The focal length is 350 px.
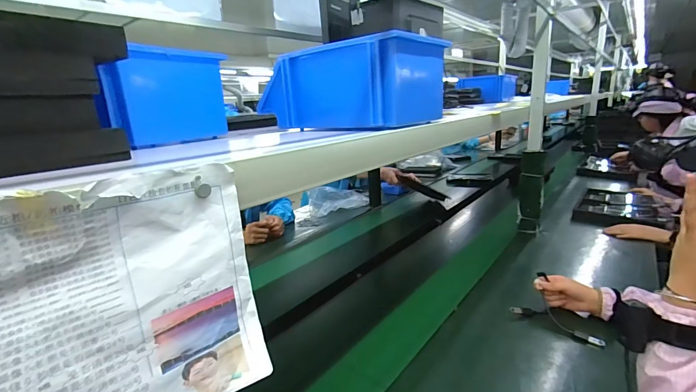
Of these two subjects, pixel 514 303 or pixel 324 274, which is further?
pixel 324 274

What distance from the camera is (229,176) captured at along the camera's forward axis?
12.79 inches

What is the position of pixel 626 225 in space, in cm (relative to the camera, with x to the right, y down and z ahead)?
(100.8, 10.7, 127.5)

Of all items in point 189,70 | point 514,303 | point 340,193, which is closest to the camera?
point 189,70

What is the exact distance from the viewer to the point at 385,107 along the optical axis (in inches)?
21.75

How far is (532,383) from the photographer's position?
0.659 meters

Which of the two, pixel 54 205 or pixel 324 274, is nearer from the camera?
pixel 54 205

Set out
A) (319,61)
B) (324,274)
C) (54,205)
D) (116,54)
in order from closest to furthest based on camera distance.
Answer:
(54,205)
(116,54)
(319,61)
(324,274)

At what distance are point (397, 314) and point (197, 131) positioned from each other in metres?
0.578

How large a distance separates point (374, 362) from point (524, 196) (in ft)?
3.043

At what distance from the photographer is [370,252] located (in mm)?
1464

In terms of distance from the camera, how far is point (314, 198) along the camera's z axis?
1.760 metres

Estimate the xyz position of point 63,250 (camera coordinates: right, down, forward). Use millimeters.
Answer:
(-192, 36, 238)

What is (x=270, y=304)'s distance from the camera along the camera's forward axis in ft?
3.828

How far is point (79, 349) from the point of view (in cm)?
24.4

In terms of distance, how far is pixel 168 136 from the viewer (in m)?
0.585

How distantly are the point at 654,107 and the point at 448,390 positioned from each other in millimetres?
2195

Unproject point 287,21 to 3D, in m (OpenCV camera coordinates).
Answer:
(-0.215, -0.620, 1.252)

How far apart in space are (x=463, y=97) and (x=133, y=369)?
1.736 metres

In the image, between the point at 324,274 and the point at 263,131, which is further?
the point at 324,274

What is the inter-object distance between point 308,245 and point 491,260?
66.4 centimetres

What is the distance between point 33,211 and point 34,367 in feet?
0.328

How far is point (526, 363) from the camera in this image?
0.694 metres
